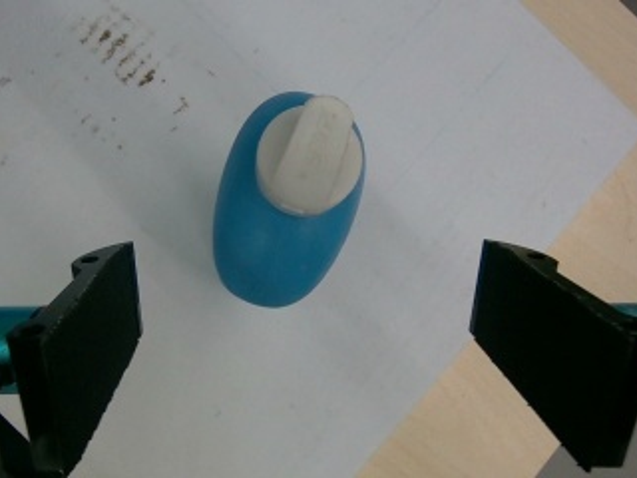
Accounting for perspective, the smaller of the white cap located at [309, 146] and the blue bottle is the white cap.
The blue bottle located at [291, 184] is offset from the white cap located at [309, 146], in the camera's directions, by 0 cm left, 1 cm down and 0 cm forward.
